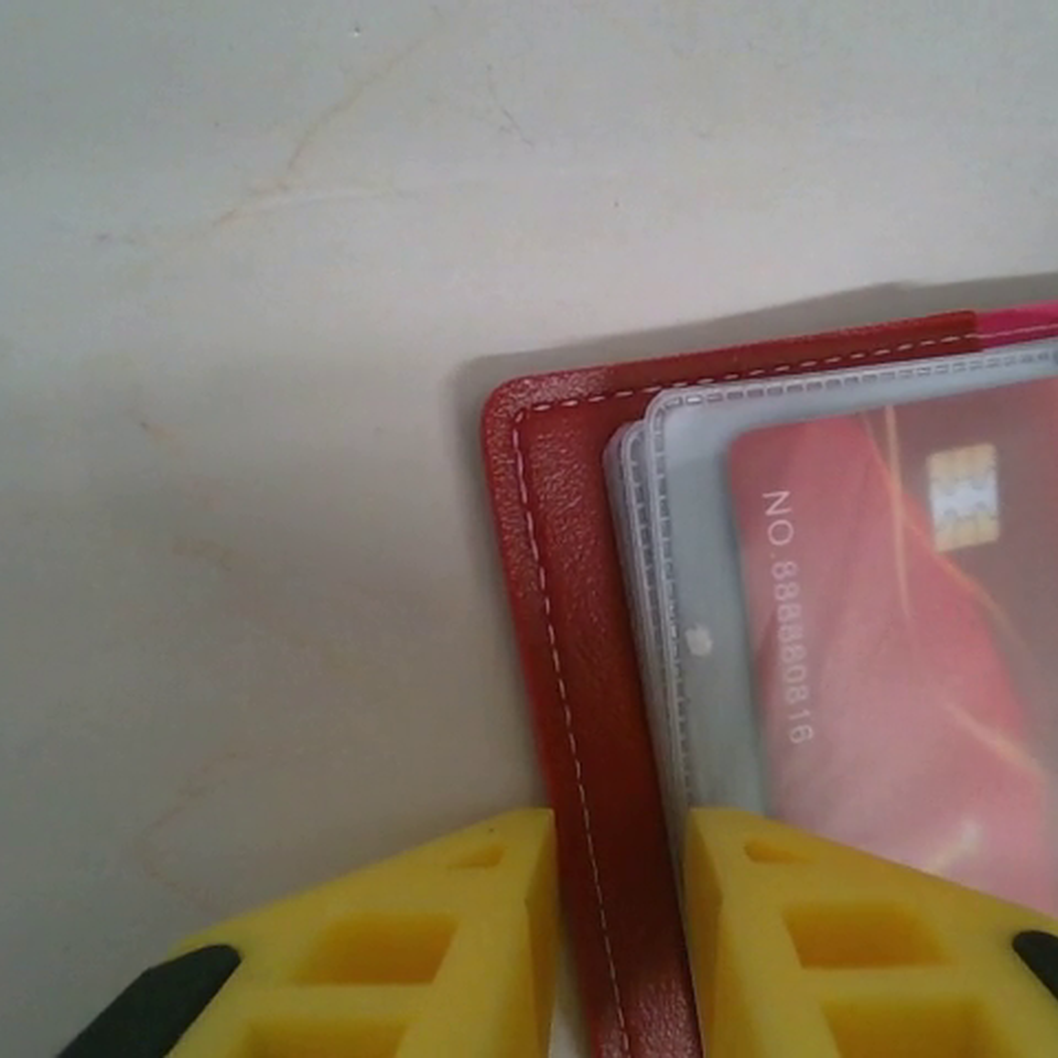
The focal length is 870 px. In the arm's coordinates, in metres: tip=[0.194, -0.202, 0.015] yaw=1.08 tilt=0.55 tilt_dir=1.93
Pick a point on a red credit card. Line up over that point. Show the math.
Red credit card: at (953, 556)
Spot straight below the gripper: (623, 850)
Gap right in the image ≈ 0.030 m
Gap up in the image ≈ 0.032 m
Image right, in the arm's axes = (cos(yaw), sin(yaw)) = (cos(1.08), sin(1.08)) = (0.471, 0.882)
Image up, in the arm's axes = (-sin(yaw), cos(yaw)) = (-0.882, 0.471)
Move = gap right × image right + gap up × image up = 0.030 × (0.471, 0.882) + 0.032 × (-0.882, 0.471) = (-0.014, 0.042) m
Goal = tip + move = (0.194, -0.202) + (-0.014, 0.042) = (0.180, -0.160) m
Distance to move = √((-0.014)² + 0.042²) = 0.044 m
Already lined up (within 0.02 m)? 0.044 ≥ 0.02, so no
